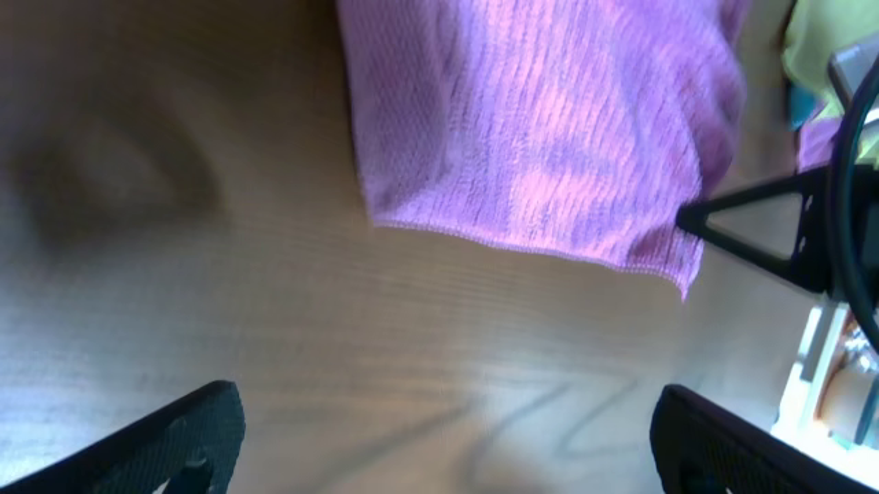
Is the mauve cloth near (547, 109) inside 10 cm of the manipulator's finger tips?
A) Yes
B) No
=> B
